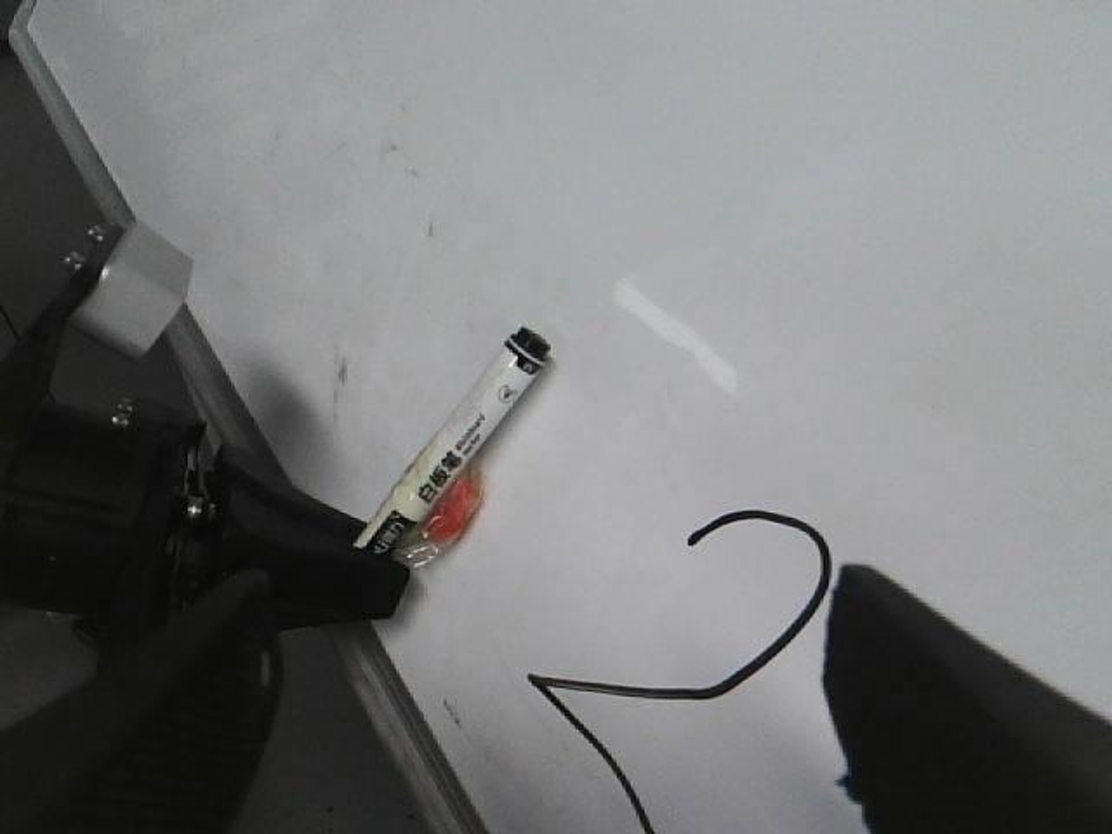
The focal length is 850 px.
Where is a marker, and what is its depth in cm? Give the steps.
Pixel: (523, 357)
Opposite edges: (372, 551), (539, 335)
Size in pixels = √((539 - 372)² + (551 - 335)²) = 273 px
True size ≈ 9.8 cm
Distance from the camera = focal length · true size / size in pixels = 850 · 9.8 / 273 = 30.5 cm
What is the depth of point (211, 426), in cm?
41.7
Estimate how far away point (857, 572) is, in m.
0.107
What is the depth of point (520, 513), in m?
0.303
